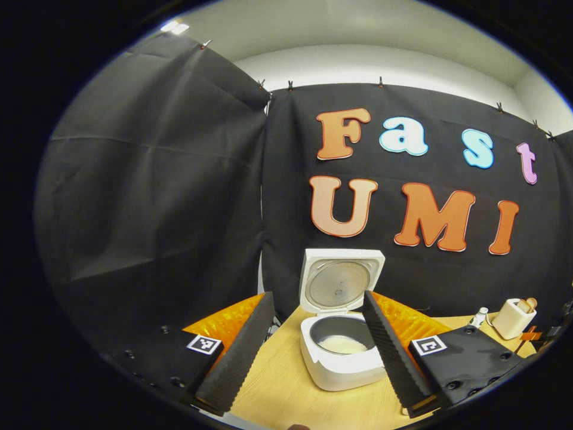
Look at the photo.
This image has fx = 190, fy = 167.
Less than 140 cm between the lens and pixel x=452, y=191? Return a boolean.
True
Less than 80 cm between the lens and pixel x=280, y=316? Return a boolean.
False
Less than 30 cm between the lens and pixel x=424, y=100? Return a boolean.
False
